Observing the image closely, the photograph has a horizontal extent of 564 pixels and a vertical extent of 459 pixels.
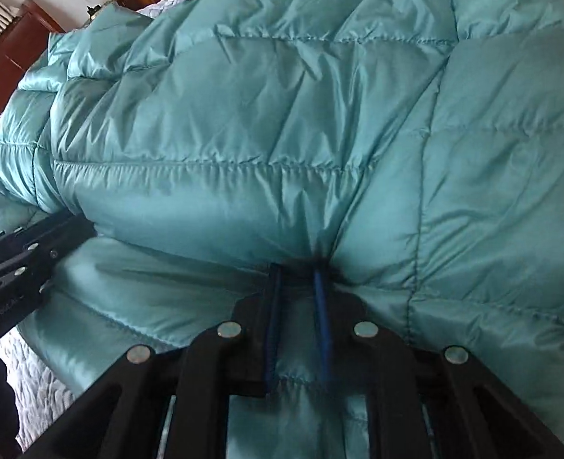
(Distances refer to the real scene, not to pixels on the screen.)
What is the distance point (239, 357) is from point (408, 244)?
60 millimetres

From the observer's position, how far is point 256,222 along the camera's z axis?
104mm

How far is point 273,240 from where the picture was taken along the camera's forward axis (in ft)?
0.35

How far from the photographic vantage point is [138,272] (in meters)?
0.12

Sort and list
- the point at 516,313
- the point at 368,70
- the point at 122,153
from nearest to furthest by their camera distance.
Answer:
the point at 516,313, the point at 368,70, the point at 122,153

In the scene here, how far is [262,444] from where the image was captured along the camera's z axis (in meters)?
0.07

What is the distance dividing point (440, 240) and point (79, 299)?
15.9 cm

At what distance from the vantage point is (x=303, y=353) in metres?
0.09

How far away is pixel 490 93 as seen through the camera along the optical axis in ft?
0.26

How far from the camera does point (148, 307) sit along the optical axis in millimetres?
108

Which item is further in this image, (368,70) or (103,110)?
(103,110)

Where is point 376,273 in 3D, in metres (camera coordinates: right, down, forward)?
(0.031, 0.015, 0.094)

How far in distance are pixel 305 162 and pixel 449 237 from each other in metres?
0.06

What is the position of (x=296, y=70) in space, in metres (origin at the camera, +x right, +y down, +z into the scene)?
(0.005, -0.063, 0.106)

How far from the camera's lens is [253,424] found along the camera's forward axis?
0.08m

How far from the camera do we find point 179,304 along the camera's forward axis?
108 millimetres

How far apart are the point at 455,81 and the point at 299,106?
0.06 metres

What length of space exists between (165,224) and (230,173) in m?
0.04

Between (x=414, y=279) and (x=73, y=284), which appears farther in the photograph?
(x=73, y=284)

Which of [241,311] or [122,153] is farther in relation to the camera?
[122,153]

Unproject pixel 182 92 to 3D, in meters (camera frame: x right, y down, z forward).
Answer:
(-0.045, -0.059, 0.115)

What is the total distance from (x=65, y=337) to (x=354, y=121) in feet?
0.53

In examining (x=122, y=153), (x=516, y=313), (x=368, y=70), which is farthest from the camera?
(x=122, y=153)
